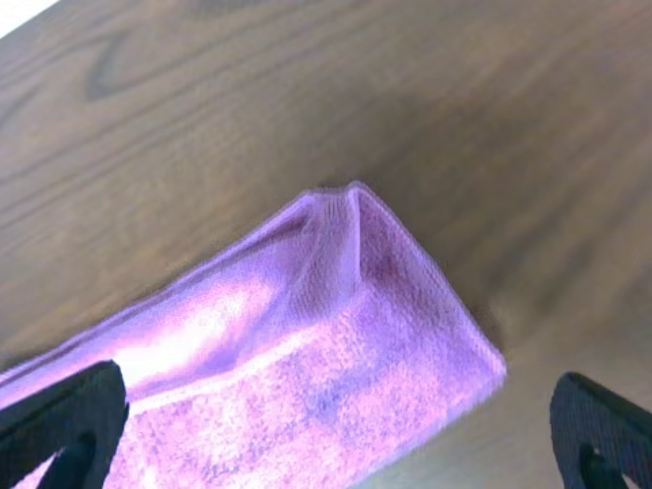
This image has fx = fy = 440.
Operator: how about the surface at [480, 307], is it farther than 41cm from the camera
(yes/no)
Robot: no
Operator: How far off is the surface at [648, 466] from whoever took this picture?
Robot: around 6.4cm
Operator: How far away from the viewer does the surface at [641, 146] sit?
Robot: around 18.9cm
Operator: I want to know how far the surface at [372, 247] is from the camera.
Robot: around 20.3cm
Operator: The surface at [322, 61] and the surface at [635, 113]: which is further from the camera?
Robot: the surface at [322, 61]
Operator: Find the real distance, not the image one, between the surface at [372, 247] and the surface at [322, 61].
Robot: around 11.4cm
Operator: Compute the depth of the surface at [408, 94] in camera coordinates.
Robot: around 22.6cm
